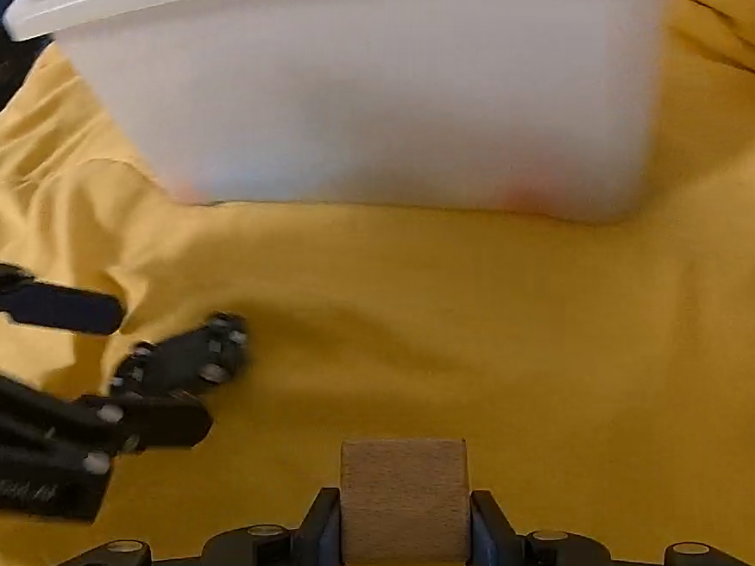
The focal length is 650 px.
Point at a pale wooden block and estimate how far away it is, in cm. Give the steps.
Position in the image: (405, 493)
Edge pixels: (340, 508), (469, 506)
Size in the image = √((469 − 340)² + (508 − 506)²) = 129 px
Real size ≈ 2.5 cm
Distance = focal length × real size ÷ size in the image = 650 × 2.5 ÷ 129 = 12.6 cm
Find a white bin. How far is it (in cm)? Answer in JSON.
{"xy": [379, 61], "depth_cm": 20.8}
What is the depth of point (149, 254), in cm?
30.0
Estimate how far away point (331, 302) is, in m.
0.261
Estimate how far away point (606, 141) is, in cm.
22.1
